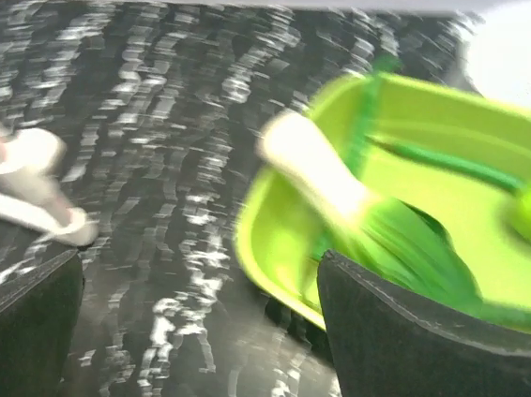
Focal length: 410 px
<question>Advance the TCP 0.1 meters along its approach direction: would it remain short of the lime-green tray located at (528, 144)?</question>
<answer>yes</answer>
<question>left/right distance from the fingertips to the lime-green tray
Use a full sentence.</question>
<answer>The TCP must translate sideways to align with the lime-green tray, by 0.326 meters to the right.</answer>
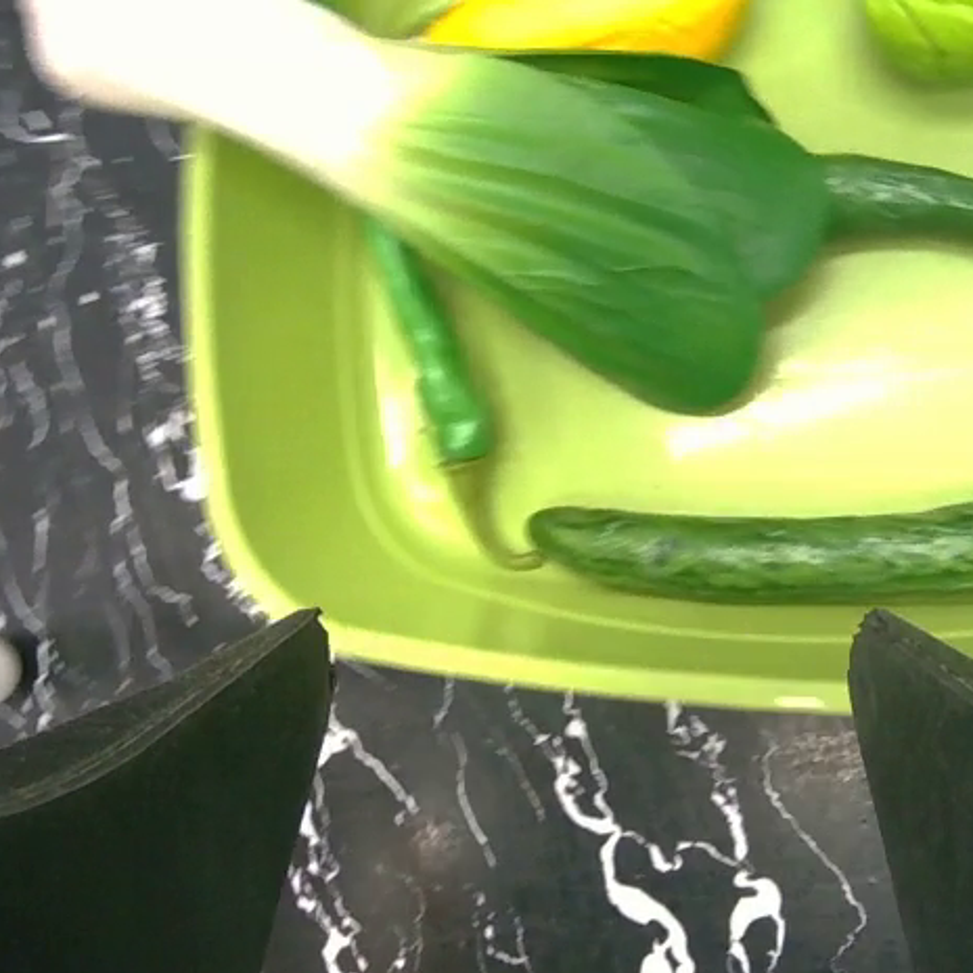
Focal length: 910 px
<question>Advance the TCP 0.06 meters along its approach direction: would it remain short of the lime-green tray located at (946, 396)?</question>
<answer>yes</answer>
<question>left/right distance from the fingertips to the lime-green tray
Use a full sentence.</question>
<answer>The TCP must translate sideways to align with the lime-green tray, by 0.120 meters to the right.</answer>
